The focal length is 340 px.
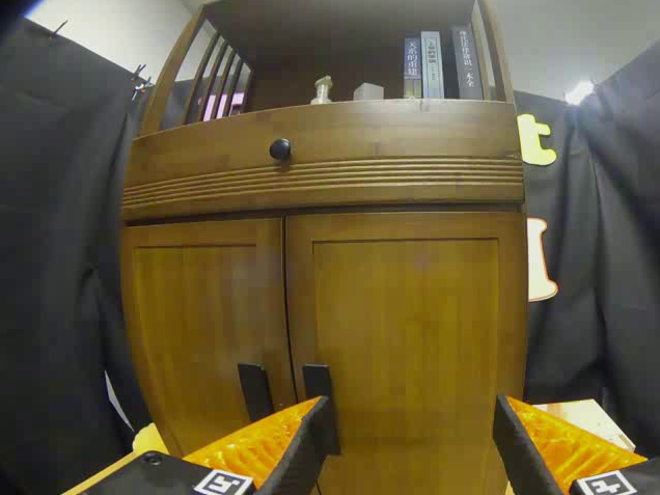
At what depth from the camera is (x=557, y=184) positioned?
940 mm

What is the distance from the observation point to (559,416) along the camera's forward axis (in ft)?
1.641

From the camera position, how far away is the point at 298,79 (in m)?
0.758

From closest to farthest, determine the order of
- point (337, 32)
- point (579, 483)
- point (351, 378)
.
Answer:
point (579, 483) < point (351, 378) < point (337, 32)

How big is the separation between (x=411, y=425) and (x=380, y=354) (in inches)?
4.61

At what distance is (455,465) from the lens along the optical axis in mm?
331

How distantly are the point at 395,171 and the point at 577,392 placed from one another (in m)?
1.092

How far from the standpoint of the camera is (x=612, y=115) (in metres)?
0.734

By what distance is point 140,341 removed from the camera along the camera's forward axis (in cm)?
42.5

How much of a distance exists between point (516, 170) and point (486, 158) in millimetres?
39

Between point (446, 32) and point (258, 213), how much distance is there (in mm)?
531

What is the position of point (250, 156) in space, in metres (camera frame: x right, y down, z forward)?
(-0.102, -0.125, 0.390)

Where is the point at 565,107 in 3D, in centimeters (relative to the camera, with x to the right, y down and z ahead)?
(89.3, -67.5, 98.0)

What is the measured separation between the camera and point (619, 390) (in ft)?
2.170

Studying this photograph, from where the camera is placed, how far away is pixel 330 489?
37.3cm

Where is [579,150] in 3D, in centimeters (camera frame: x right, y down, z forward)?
(89.2, -43.4, 92.9)

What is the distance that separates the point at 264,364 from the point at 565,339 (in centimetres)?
97.9

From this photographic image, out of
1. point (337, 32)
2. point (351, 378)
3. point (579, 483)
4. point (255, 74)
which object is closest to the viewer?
point (579, 483)

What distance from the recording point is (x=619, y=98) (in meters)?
0.685

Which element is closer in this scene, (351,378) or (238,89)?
(351,378)

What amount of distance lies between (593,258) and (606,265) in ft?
0.226

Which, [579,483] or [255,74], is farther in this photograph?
[255,74]

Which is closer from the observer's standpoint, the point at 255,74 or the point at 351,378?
the point at 351,378
